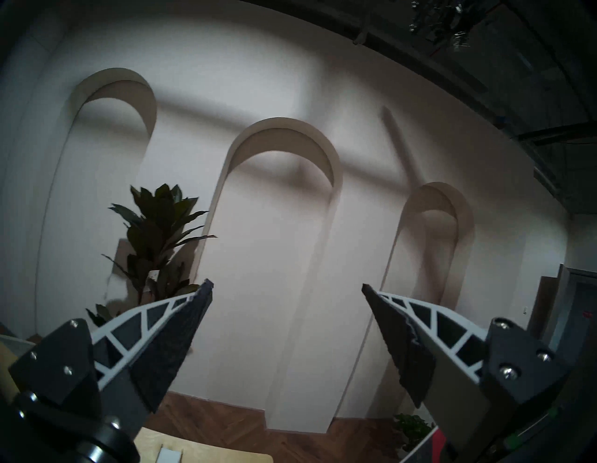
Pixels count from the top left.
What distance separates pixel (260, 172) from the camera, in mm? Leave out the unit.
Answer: 1631
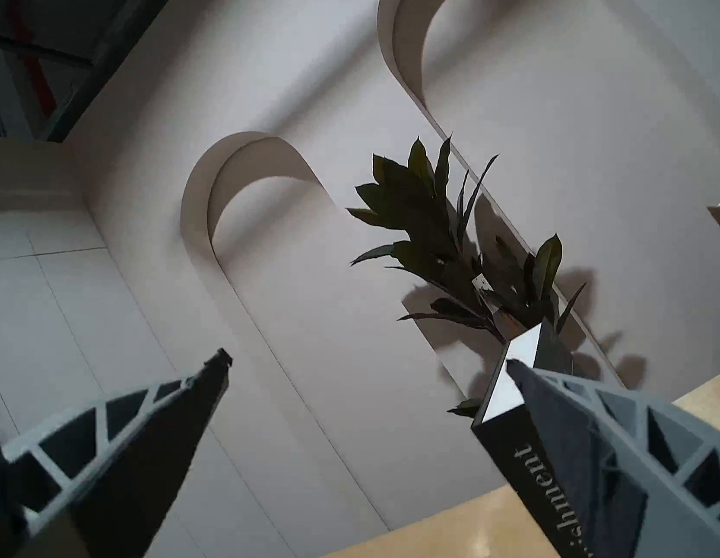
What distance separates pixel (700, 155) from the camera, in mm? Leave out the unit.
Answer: 1293
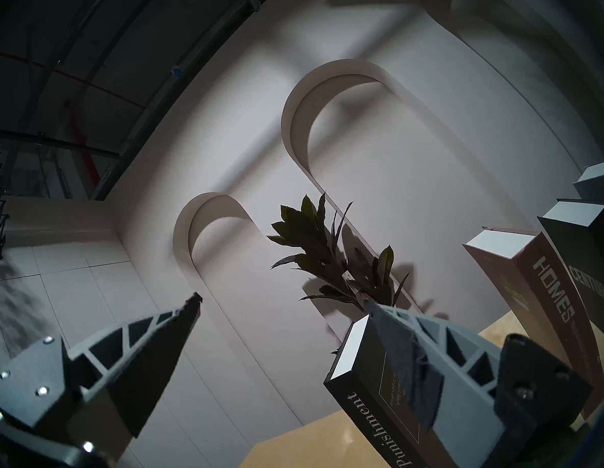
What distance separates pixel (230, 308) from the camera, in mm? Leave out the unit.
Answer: 2020
